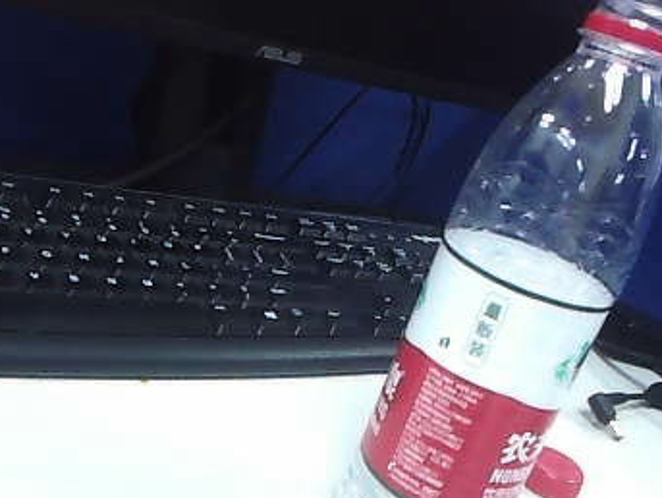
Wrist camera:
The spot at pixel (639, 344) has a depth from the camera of 0.621 m.
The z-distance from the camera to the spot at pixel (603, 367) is 0.599 m.
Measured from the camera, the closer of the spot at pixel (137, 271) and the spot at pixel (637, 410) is the spot at pixel (137, 271).
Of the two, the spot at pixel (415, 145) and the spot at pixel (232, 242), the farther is the spot at pixel (415, 145).
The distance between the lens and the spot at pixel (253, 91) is 0.535 m.
